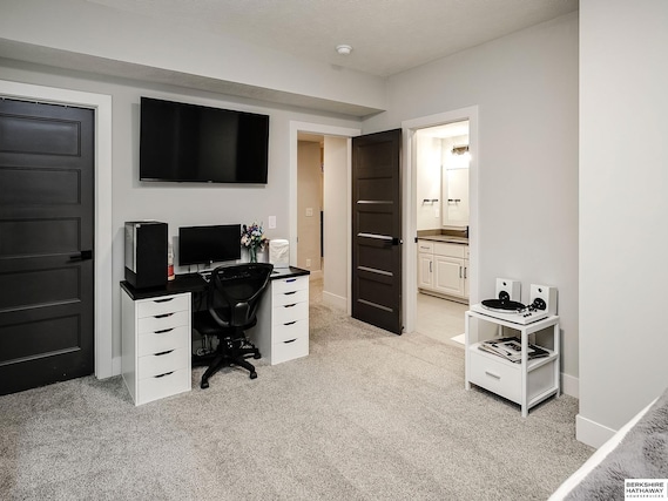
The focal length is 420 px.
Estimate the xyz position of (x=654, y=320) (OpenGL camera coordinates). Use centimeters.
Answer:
(157, -35, -205)

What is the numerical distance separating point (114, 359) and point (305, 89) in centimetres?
275

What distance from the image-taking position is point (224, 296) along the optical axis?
2.98m

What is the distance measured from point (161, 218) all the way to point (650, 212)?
10.7 ft

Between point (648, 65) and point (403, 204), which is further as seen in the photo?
point (403, 204)

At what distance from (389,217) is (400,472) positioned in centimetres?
259

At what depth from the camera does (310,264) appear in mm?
7046

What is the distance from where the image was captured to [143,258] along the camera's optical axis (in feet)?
9.36

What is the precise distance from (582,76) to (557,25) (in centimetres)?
95

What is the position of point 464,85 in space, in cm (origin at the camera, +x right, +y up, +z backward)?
(111, 142, -358)

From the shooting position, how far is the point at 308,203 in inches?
268

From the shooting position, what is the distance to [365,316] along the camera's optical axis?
4.63 m

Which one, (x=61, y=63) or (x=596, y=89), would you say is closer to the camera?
(x=596, y=89)

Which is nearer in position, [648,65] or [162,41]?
[648,65]

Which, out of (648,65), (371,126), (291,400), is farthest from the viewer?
(371,126)

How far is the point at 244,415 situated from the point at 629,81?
9.27ft

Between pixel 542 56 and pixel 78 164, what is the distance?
3477mm

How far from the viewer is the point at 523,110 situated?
124 inches

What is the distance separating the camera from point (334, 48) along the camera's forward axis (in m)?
3.48

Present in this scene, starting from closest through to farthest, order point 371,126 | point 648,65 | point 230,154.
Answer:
point 648,65
point 230,154
point 371,126

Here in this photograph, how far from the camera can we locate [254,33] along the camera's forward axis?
125 inches

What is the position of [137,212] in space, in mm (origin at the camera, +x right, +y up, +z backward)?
(-1550, 297, -3302)

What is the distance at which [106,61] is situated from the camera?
2.83 meters
